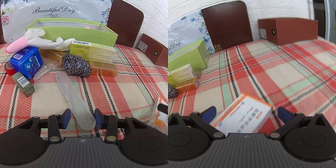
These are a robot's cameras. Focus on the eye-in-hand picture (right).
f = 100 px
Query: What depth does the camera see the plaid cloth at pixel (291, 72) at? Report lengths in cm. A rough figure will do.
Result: ~24 cm
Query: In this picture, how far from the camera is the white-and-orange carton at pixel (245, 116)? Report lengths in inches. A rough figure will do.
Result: ~6 in
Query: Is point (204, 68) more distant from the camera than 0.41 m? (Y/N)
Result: N
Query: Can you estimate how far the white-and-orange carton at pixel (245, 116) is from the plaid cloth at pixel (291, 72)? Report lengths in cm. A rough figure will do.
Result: ~17 cm
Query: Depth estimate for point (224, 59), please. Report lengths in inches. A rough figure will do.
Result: ~14 in
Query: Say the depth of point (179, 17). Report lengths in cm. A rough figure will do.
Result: ~28 cm
